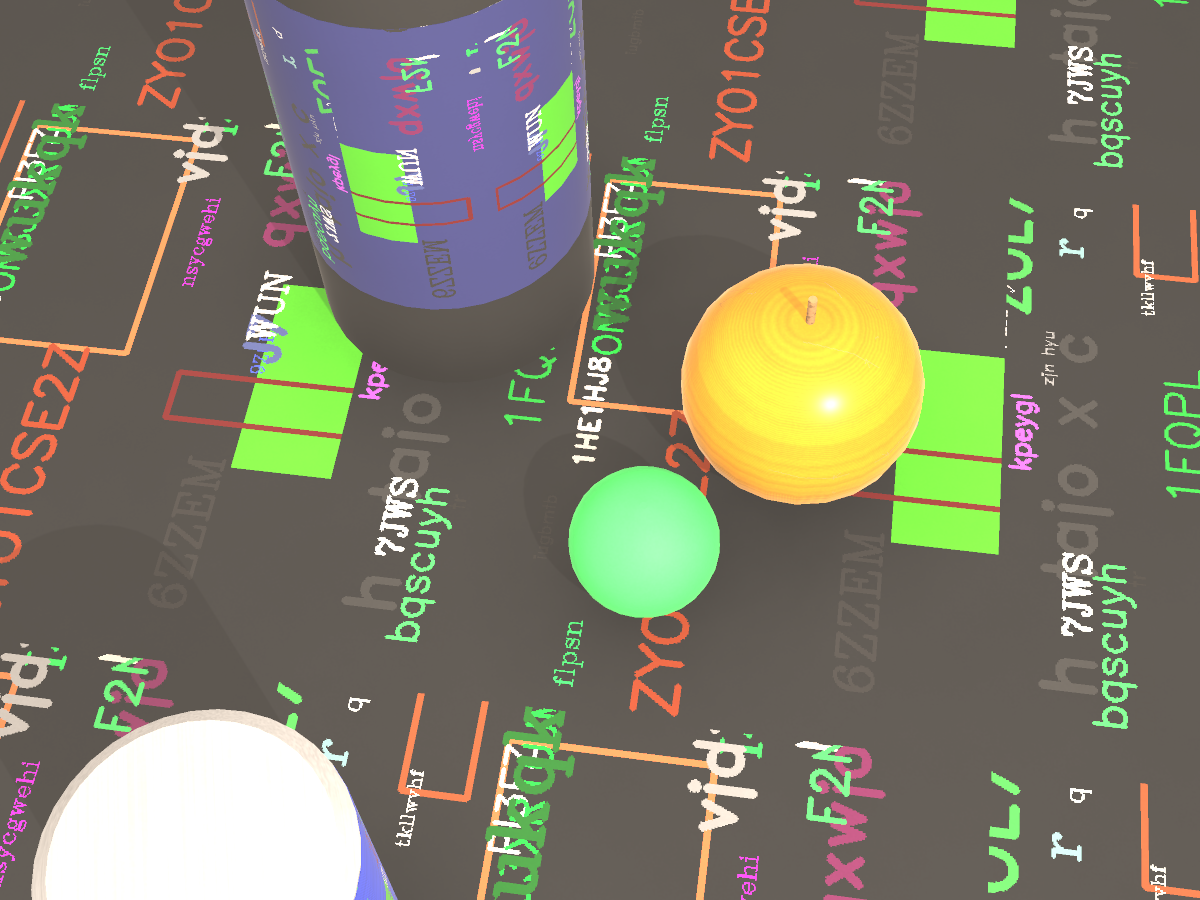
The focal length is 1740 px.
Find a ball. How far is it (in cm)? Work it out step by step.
Position in the image: (644, 542)
Opposite edges: (644, 466), (644, 617)
Apparent size = 617 − 466 = 151 px
Physical size ≈ 4.2 cm
Distance = focal length × physical size / apparent size = 1740 × 4.2 / 151 = 48.4 cm
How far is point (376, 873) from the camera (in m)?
0.370
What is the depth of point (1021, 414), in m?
0.535
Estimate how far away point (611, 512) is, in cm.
47.5
